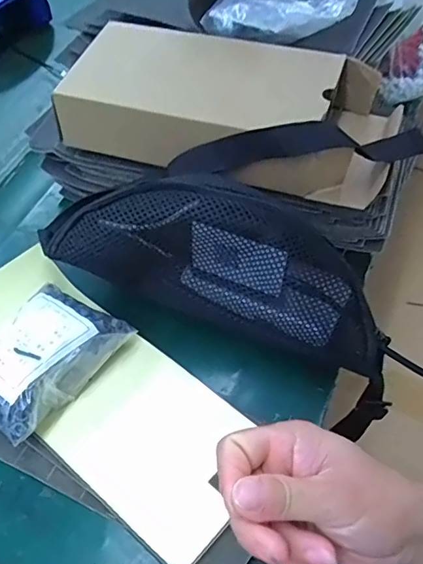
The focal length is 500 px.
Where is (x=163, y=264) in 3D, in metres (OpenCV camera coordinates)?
(-0.041, -0.012, 0.416)

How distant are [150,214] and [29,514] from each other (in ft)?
0.803

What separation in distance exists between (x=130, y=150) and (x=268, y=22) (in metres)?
0.170

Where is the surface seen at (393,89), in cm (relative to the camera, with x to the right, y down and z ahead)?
(20.3, -21.2, 63.1)

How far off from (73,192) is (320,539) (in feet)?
1.421

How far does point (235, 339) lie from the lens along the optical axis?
0.422 metres

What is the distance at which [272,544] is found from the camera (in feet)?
0.725

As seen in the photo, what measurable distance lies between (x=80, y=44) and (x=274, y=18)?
8.76 inches

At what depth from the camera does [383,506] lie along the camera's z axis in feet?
0.781

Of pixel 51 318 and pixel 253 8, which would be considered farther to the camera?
pixel 253 8

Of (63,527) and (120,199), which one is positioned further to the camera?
(120,199)

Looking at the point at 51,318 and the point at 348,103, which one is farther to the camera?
the point at 348,103

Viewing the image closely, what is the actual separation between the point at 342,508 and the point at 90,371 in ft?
0.751

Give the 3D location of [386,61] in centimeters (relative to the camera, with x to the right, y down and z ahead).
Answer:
(19.2, -23.9, 62.3)

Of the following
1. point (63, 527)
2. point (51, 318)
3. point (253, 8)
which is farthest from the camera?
point (253, 8)

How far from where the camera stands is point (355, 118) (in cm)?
52.0

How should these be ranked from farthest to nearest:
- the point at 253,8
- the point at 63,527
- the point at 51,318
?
the point at 253,8, the point at 51,318, the point at 63,527

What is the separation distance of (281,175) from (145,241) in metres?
0.129

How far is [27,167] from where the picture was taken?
1.867ft

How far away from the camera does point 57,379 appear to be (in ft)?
1.190

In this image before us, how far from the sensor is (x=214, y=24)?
0.523m

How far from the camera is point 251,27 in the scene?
1.678ft

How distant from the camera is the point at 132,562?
315mm
